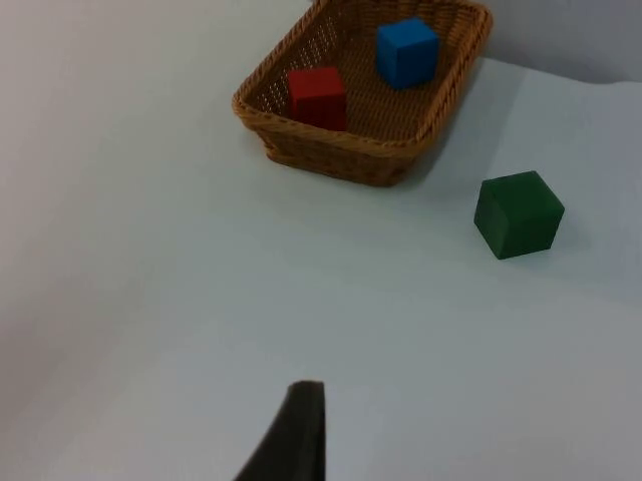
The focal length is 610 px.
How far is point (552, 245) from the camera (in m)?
0.531
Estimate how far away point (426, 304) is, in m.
0.491
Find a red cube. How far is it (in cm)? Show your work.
Position in the image: (317, 90)
Edge pixels: (290, 102), (345, 98)
Apparent size = sqrt((345 - 290)**2 + (102 - 98)**2) = 55 px
Physical size ~ 5.3 cm
Depth = focal length * physical size / apparent size = 610 * 5.3 / 55 = 58.8 cm
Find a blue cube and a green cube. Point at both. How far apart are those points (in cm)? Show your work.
Blue cube: pixel (406, 42), depth ~ 63.9 cm
Green cube: pixel (518, 215), depth ~ 48.7 cm
Offset in the image plane ~ 20.2 cm
Depth offset = 63.9 - 48.7 = 15.2 cm
Total distance = sqrt(offset in the image plane**2 + depth offset**2) = sqrt(20.2**2 + 15.2**2) = 25.3 cm
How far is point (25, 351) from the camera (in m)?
0.468
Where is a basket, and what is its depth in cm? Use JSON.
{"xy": [393, 124], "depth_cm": 63.1}
